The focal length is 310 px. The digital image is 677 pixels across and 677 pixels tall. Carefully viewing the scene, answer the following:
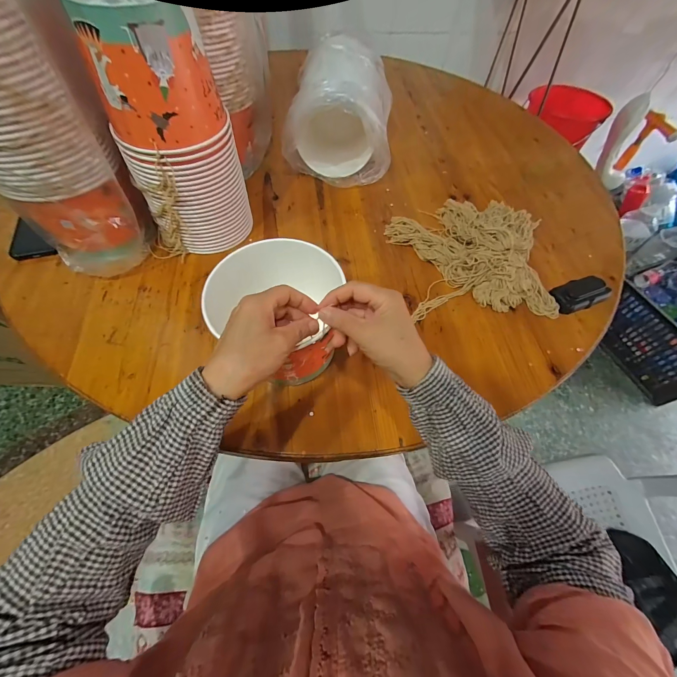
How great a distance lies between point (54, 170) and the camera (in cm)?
39.4

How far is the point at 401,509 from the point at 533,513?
27.4 cm

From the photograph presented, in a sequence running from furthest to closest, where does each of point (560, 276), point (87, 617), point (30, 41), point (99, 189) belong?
1. point (560, 276)
2. point (99, 189)
3. point (30, 41)
4. point (87, 617)

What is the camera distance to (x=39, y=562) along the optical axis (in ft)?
0.684

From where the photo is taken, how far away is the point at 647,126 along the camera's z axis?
1.098 metres

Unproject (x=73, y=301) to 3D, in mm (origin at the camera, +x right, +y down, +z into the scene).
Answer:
(-440, -62, 510)

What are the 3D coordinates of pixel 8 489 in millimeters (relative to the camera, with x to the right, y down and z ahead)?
(-1099, 504, 1025)

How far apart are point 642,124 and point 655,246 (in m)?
0.557

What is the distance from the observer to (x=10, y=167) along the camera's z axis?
1.235 feet

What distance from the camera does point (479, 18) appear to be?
3.764 feet

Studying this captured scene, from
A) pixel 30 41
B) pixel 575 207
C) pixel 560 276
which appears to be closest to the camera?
pixel 30 41

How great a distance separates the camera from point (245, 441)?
398 millimetres

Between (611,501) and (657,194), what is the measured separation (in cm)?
172.8

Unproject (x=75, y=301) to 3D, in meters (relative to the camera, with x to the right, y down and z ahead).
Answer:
(-0.435, -0.061, 0.510)

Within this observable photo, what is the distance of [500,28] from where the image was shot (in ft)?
3.771

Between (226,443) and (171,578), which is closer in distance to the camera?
(226,443)

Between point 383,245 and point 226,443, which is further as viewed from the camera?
point 383,245

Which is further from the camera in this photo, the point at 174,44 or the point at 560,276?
the point at 560,276

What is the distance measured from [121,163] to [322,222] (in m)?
0.334

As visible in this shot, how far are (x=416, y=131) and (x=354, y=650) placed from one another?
999 mm

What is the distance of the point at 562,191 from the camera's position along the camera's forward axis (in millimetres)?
708

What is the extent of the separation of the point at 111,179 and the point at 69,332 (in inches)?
9.73

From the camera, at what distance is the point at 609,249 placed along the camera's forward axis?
0.602 meters
